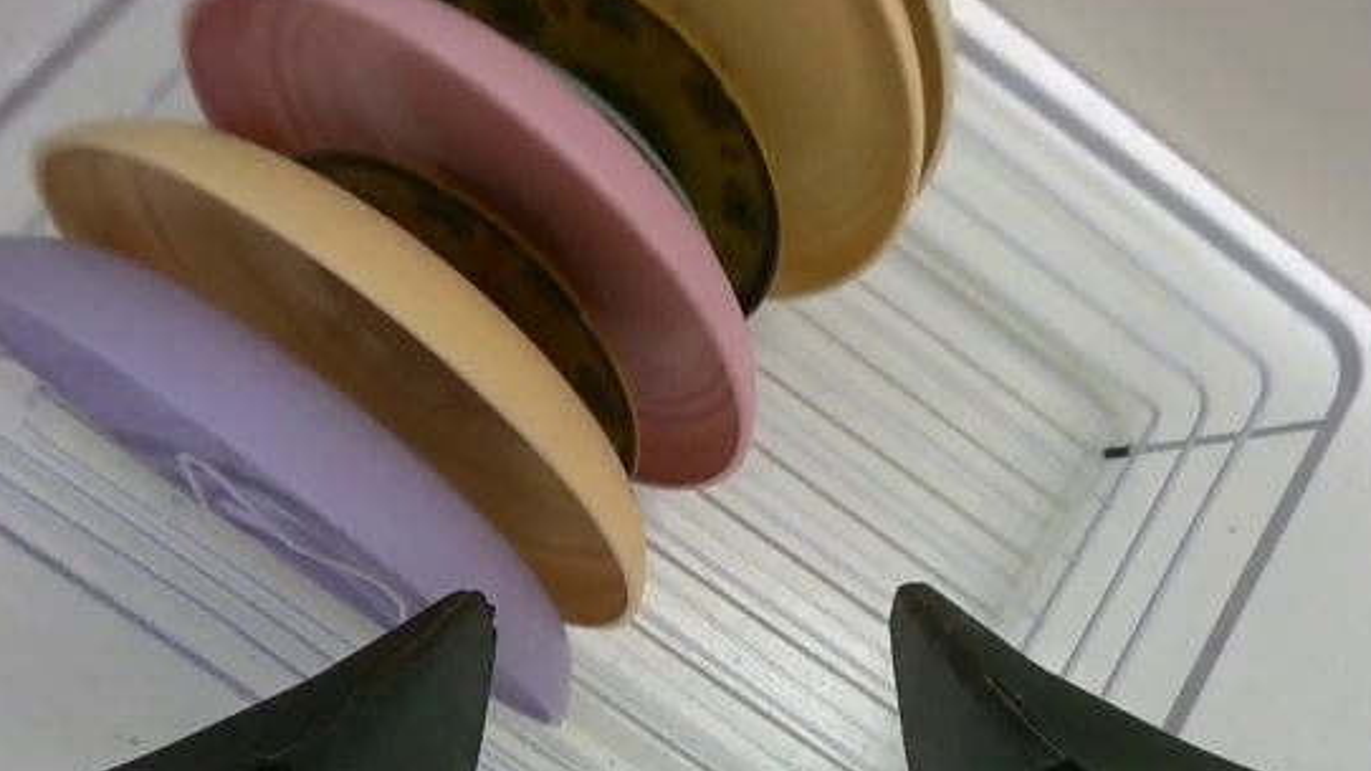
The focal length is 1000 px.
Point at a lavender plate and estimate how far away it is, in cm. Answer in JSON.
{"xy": [183, 385], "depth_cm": 19.3}
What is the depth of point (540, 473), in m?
0.232
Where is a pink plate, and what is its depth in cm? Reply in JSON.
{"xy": [307, 56], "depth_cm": 24.9}
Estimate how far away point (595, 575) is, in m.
0.268
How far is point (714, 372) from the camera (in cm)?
27.1
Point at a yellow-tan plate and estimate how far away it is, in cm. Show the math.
Pixel: (251, 231)
Endpoints: (94, 125), (644, 547)
Span in the image = √((644 - 94)² + (547 - 125)²) = 693 px
Actual span ≈ 15.5 cm
Distance from the camera = focal length · actual span / span in the image = 1000 · 15.5 / 693 = 22.4 cm
